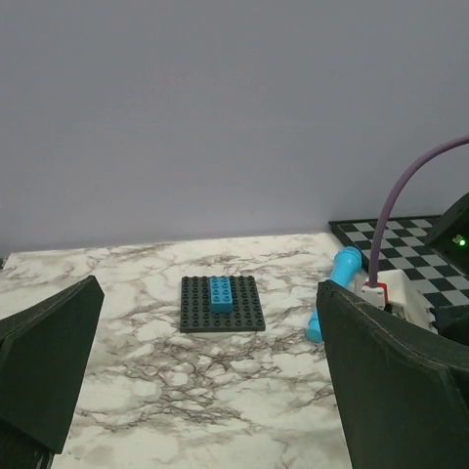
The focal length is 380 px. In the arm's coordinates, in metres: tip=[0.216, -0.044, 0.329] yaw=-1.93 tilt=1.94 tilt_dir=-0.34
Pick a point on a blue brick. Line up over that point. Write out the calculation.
Blue brick: pixel (222, 302)
Going straight down, the gripper lands: below the image
Gap right in the image ≈ 0.013 m
Gap up in the image ≈ 0.343 m
Image right, in the arm's axes = (cos(yaw), sin(yaw)) = (cos(-1.93), sin(-1.93)) = (-0.352, -0.936)
Image up, in the arm's axes = (-sin(yaw), cos(yaw)) = (0.936, -0.352)
Move = gap right * image right + gap up * image up = 0.013 * (-0.352, -0.936) + 0.343 * (0.936, -0.352) = (0.316, -0.133) m
Target = tip + move = (0.216, -0.044) + (0.316, -0.133) = (0.532, -0.177) m
Length of the move = sqrt(0.316^2 + (-0.133)^2) = 0.343 m
Lined up before the move (within 0.02 m)? 0.343 >= 0.02, so no
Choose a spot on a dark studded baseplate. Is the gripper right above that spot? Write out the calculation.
Dark studded baseplate: pixel (197, 318)
Going straight down, the gripper lands: below the image
Gap right in the image ≈ -0.022 m
Gap up in the image ≈ 0.329 m
Image right, in the arm's axes = (cos(yaw), sin(yaw)) = (cos(-1.93), sin(-1.93)) = (-0.352, -0.936)
Image up, in the arm's axes = (-sin(yaw), cos(yaw)) = (0.936, -0.352)
Move = gap right * image right + gap up * image up = -0.022 * (-0.352, -0.936) + 0.329 * (0.936, -0.352) = (0.316, -0.095) m
Target = tip + move = (0.216, -0.044) + (0.316, -0.095) = (0.532, -0.139) m
Length of the move = sqrt(0.316^2 + (-0.095)^2) = 0.330 m
Lined up (within 0.02 m)? 0.330 >= 0.02, so no
